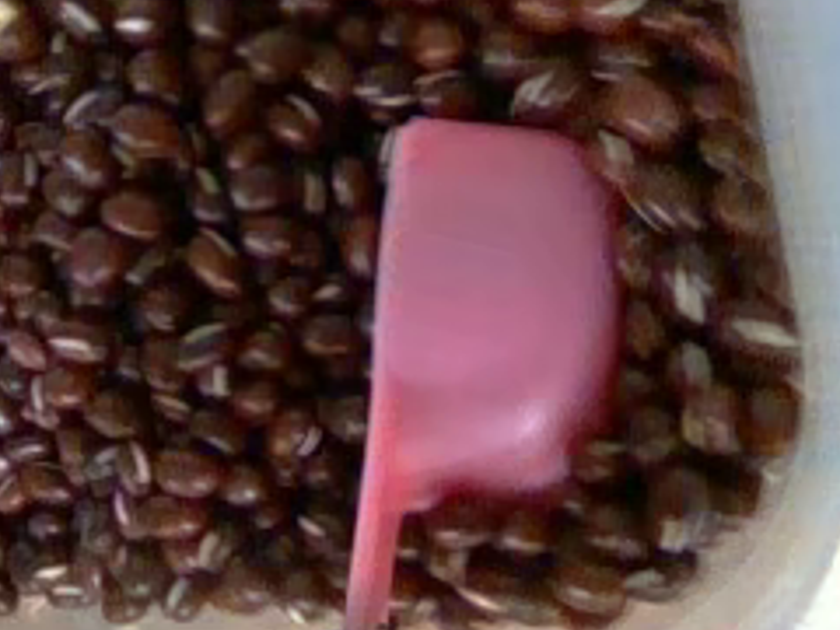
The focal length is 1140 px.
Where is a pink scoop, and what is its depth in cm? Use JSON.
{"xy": [491, 306], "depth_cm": 11.3}
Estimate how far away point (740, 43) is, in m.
0.112
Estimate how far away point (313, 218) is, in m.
0.129
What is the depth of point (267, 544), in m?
0.135
